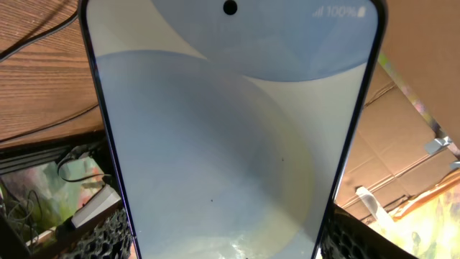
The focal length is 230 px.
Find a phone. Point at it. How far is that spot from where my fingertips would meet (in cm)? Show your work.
Where the fingertips would meet: at (228, 212), depth ≈ 9.5 cm
Phone: at (232, 78), depth ≈ 6.5 cm
Ahead = object depth - fingertip depth = 6.5 - 9.5 = -3.0 cm
Right of the fingertips ≈ 0.1 cm
Down from the fingertips ≈ -4.8 cm
Straight-line distance = √(ahead² + right² + down²) = √((-3.0)² + 0.1² + (-4.8)²) = 5.7 cm
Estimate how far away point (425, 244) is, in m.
0.93
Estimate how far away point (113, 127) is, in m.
0.07
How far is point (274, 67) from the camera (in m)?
0.06
